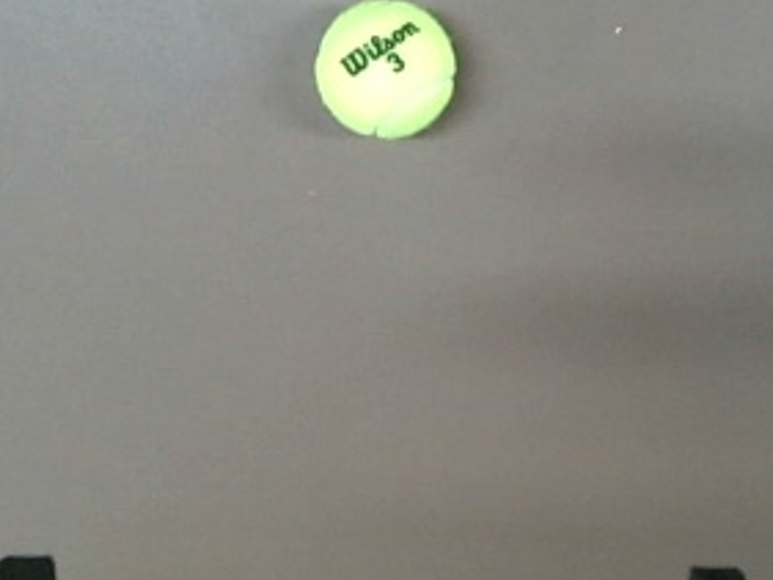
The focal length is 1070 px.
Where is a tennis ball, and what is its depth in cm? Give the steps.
Location: (386, 61)
Opposite edges: (317, 70), (455, 70)
Span in the image = 455 − 317 = 138 px
Physical span ≈ 6.6 cm
Depth = focal length × physical span / span in the image = 1070 × 6.6 / 138 = 51.2 cm
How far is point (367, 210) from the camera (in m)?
0.579
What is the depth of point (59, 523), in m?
0.610
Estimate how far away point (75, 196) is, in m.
0.578
